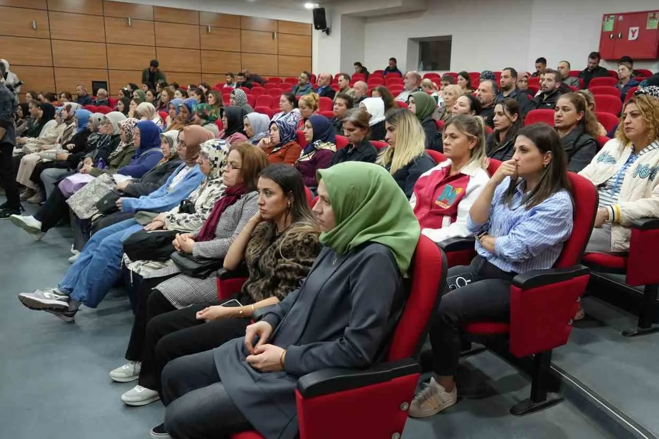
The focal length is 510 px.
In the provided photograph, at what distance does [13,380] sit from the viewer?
7.33 feet

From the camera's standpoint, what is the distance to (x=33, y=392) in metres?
2.14

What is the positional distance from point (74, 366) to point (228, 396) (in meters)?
1.37

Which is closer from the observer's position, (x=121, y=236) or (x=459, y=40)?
(x=121, y=236)

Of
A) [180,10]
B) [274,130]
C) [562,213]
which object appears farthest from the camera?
[180,10]

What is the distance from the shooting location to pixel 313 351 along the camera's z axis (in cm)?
125

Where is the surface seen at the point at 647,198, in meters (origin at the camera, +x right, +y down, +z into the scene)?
(1.43, -0.10, 2.22)

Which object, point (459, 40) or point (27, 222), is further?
point (459, 40)

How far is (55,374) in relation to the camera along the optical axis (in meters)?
2.27

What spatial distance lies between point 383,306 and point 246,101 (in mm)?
5531

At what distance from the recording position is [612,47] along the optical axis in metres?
7.67

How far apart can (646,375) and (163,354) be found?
1785mm

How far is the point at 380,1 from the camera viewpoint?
36.7 ft

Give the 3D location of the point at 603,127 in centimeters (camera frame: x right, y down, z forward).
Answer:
(177, -59, 321)

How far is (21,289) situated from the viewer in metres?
3.21

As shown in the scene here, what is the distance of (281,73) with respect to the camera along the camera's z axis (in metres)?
14.1

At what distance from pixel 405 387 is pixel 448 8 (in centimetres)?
1098

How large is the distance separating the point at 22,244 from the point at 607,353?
4.06 meters

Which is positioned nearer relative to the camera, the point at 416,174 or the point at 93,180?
the point at 416,174

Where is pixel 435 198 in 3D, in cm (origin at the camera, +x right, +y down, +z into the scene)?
(50, -10, 237)

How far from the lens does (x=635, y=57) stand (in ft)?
24.4

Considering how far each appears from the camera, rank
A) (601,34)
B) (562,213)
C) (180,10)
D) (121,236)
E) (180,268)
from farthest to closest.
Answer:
(180,10) → (601,34) → (121,236) → (180,268) → (562,213)

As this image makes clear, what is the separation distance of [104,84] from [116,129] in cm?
805
